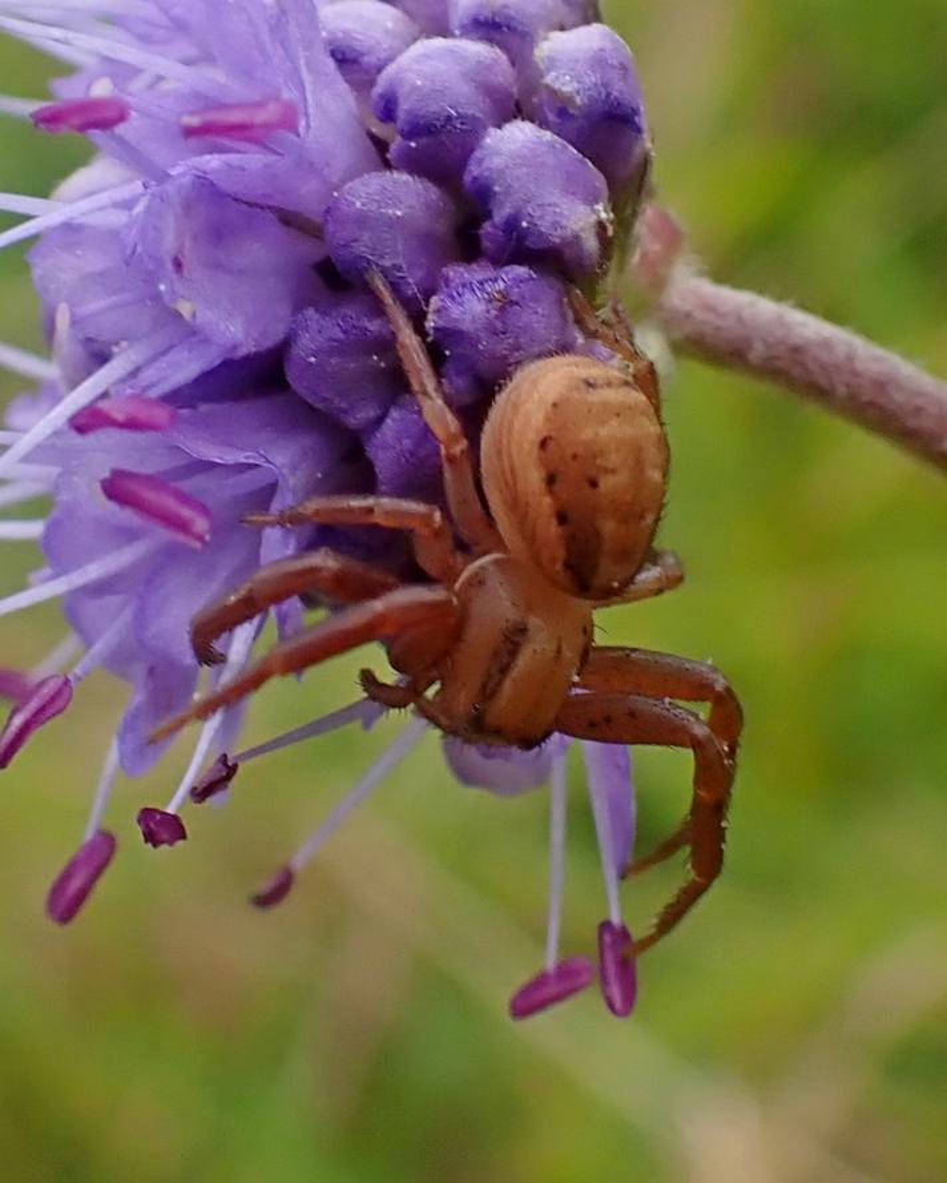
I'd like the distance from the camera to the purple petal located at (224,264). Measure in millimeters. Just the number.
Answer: 42
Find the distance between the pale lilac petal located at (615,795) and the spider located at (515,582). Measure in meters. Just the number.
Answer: 0.005
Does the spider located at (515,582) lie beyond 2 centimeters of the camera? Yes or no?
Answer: Yes.
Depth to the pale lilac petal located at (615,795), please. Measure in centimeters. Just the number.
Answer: 4.9
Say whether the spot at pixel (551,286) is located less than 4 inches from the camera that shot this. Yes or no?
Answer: Yes.
